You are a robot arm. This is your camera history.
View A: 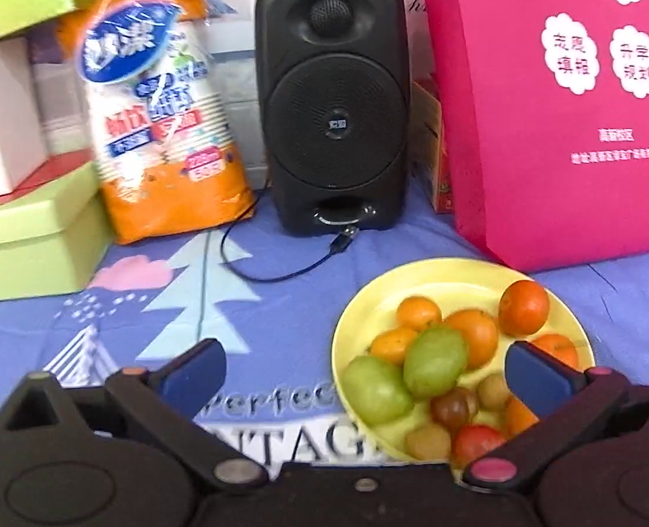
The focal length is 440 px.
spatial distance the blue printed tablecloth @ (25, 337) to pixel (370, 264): 316 mm
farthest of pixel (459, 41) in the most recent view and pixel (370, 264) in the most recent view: Pixel (370, 264) in the most recent view
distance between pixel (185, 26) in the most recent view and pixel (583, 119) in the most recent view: 369 mm
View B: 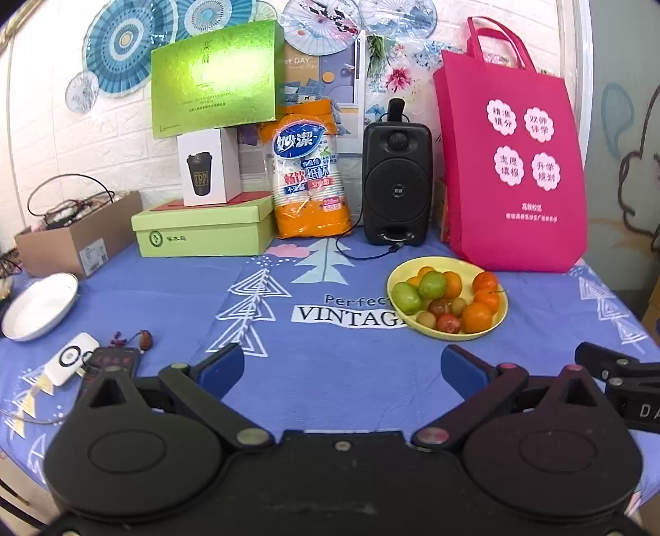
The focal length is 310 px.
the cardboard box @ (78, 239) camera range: 452 mm
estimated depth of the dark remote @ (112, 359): 304 mm
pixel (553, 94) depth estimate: 447 mm
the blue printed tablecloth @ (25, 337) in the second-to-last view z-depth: 314 mm
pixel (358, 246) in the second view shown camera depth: 587 mm
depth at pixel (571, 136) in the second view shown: 452 mm
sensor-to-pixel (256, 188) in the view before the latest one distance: 481 mm
